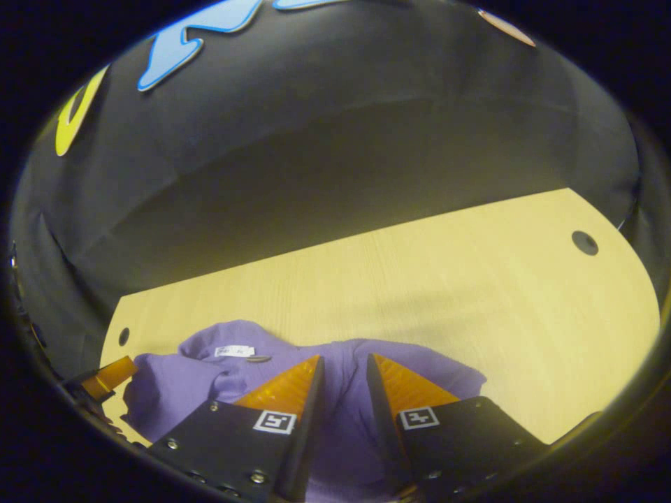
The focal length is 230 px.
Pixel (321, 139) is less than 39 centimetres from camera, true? yes
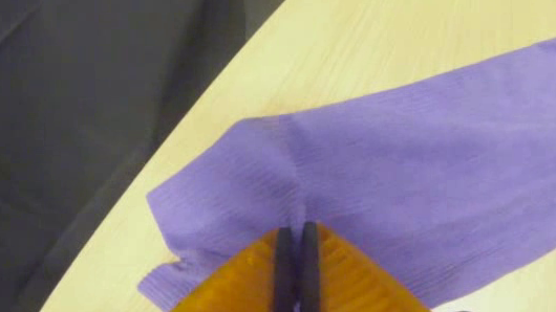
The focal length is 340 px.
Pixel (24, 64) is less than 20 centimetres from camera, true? no
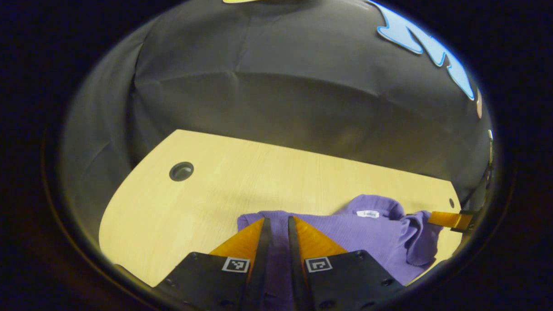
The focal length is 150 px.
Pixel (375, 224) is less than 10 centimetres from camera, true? no
